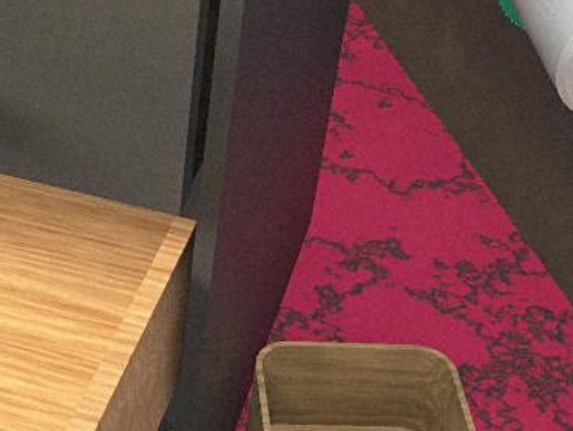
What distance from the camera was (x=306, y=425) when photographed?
2.108ft

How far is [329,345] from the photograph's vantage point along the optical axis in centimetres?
61.2

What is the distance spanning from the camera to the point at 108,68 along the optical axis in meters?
0.383

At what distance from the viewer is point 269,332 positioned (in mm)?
693

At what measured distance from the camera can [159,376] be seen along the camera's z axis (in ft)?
1.492

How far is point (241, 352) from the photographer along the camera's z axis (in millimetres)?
582
